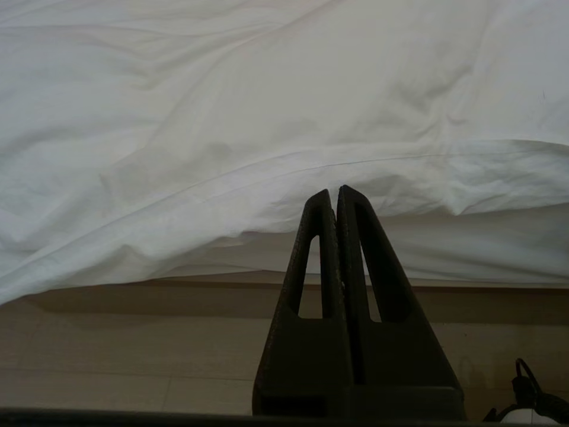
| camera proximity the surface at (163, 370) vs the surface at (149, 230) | The surface at (149, 230). |
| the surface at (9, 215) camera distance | 0.372 meters. |
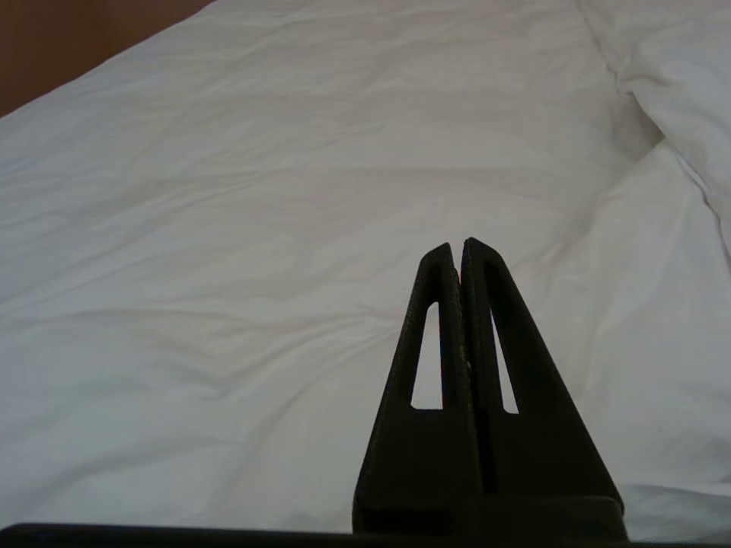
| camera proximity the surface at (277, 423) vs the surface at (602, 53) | The surface at (277, 423). |
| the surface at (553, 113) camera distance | 0.744 meters. |
